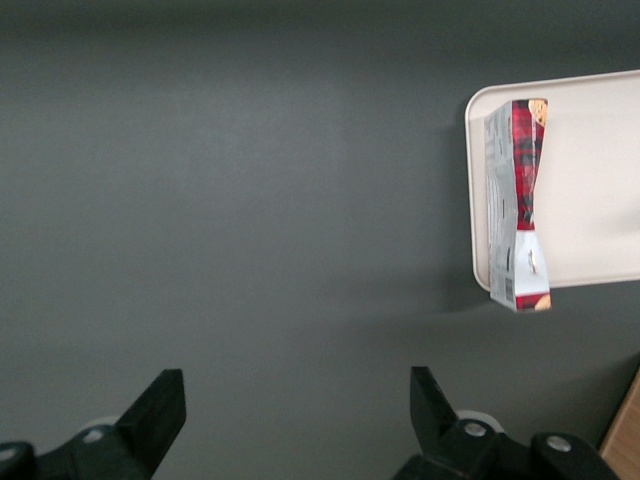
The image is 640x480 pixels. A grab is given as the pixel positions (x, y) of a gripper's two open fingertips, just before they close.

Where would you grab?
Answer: [[485, 247], [539, 217]]

